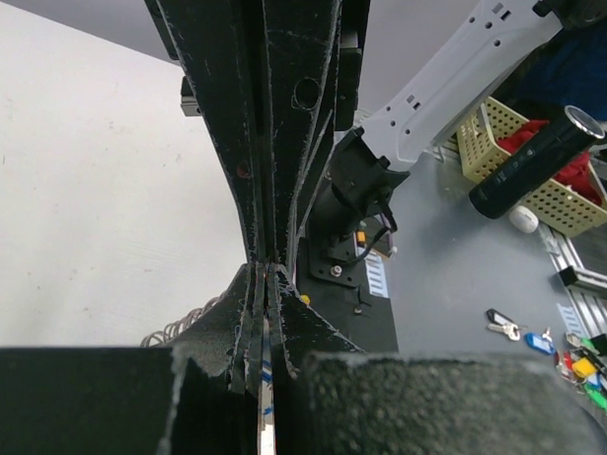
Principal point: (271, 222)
Input: What would the coordinates of the black torch be in the camera's reference frame (x forward, y right, z down), in cm?
Output: (62.1, 44.1, -13.1)
